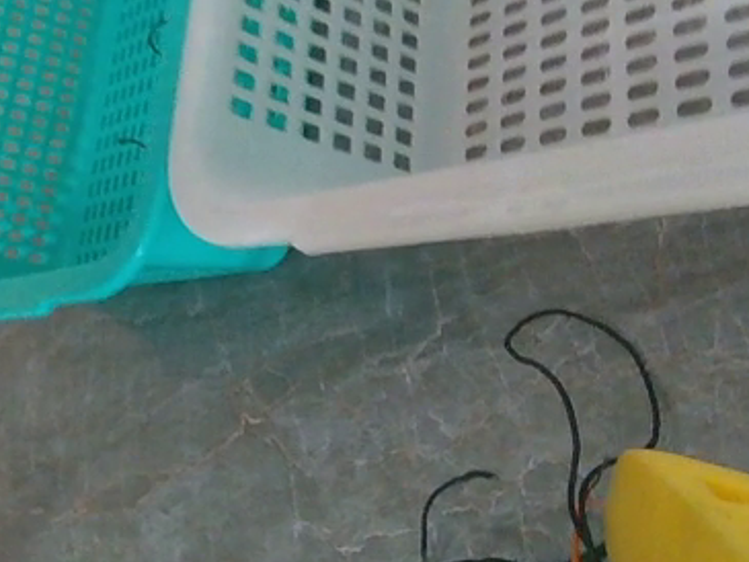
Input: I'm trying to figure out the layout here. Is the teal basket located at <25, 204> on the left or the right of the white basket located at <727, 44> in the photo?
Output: left
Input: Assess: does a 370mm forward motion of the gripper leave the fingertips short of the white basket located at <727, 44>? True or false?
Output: false
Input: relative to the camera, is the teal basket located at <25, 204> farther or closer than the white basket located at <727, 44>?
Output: farther
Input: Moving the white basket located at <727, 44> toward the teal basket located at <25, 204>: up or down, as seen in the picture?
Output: down
